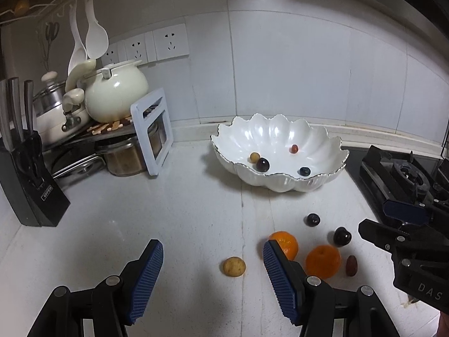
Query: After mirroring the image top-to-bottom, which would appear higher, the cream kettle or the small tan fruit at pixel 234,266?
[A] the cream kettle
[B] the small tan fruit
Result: B
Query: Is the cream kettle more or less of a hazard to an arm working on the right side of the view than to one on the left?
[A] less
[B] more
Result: A
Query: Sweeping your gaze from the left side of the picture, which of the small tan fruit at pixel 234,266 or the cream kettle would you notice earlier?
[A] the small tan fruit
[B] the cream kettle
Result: B
